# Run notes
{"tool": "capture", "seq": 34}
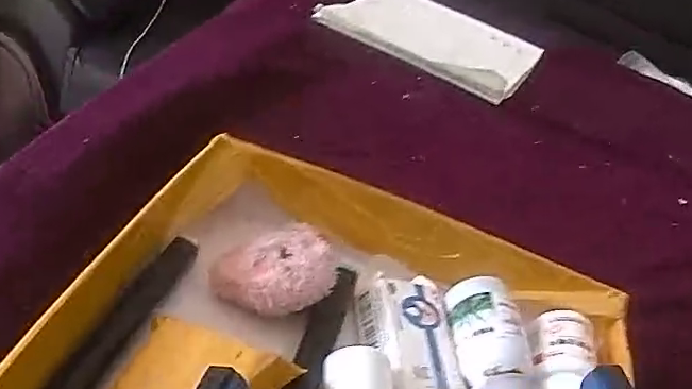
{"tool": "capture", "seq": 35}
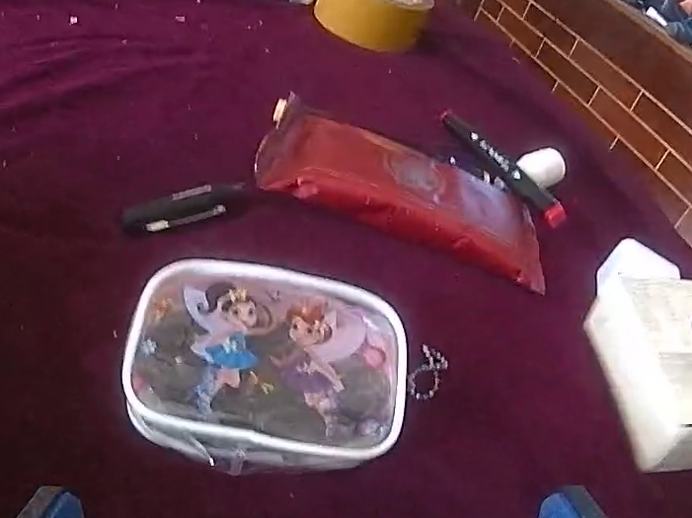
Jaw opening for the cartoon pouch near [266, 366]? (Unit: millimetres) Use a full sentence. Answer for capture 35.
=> In reality, the cartoon pouch near [266, 366] is 98mm wide.
